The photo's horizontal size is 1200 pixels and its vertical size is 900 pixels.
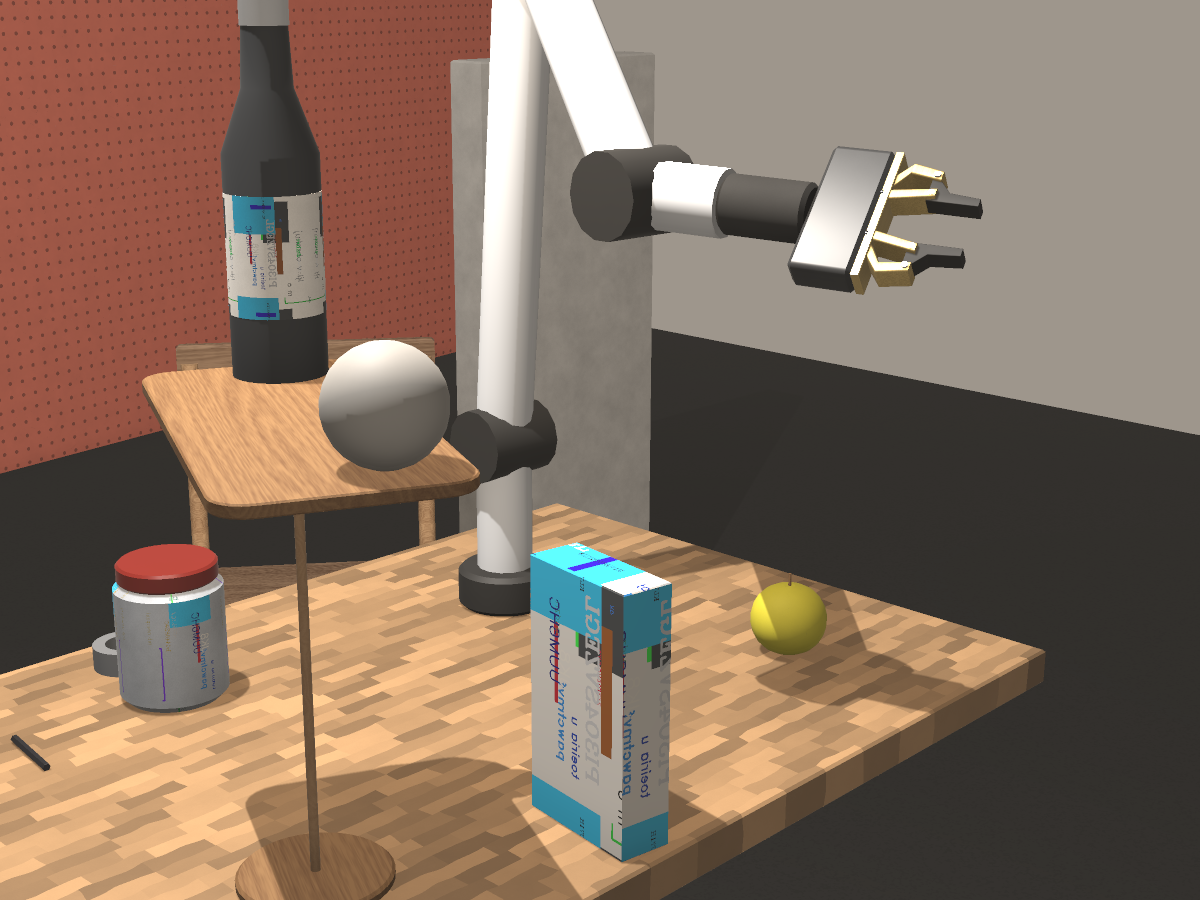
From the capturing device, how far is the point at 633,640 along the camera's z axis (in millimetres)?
1042

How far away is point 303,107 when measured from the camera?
226.88 inches

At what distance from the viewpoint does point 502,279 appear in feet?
4.613

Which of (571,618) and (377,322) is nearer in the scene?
(571,618)

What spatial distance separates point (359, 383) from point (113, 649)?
2.088ft

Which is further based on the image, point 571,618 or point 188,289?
point 188,289

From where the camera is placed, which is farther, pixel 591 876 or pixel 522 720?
pixel 522 720

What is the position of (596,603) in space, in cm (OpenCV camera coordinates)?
(-0.2, 9.4, 105.2)

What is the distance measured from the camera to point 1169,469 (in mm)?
5119

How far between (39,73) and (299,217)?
4238 mm

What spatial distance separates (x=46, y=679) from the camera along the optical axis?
134.9 cm

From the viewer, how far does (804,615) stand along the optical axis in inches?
54.06

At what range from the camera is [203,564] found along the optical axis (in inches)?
50.52

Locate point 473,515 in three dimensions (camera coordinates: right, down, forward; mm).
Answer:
(-244, 126, 3304)

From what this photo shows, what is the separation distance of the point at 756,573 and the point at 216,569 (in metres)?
0.525

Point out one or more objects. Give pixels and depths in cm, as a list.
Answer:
- bottle [272,212]: 103.0 cm
- ball [384,405]: 84.2 cm

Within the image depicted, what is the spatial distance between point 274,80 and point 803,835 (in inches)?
86.97

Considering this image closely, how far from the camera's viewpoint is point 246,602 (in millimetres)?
1512
